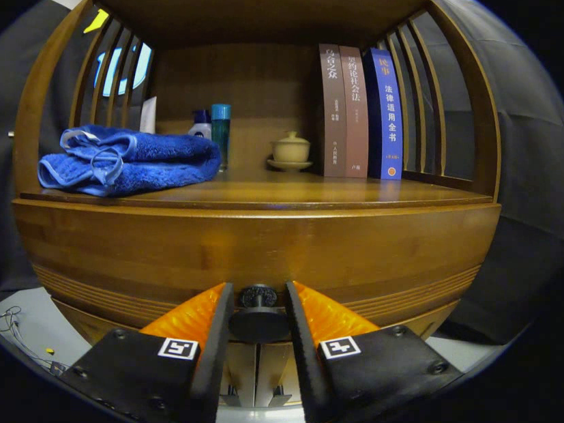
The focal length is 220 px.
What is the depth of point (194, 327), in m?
0.085
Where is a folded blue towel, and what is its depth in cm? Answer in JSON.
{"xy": [129, 159], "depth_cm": 16.0}
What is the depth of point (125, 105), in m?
0.336
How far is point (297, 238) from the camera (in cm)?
12.9
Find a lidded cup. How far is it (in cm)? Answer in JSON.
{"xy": [290, 150], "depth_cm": 37.5}
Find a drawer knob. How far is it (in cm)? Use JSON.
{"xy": [258, 314], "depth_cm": 10.6}
